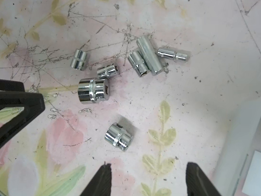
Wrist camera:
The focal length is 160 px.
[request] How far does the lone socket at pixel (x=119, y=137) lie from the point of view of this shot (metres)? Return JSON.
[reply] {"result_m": 0.195}
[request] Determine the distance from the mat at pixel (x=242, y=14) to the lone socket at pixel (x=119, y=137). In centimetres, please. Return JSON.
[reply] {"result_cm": 20.3}
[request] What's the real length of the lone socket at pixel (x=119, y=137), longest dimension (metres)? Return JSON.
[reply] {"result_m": 0.031}
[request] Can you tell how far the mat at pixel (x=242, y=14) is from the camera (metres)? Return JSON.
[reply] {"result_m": 0.194}
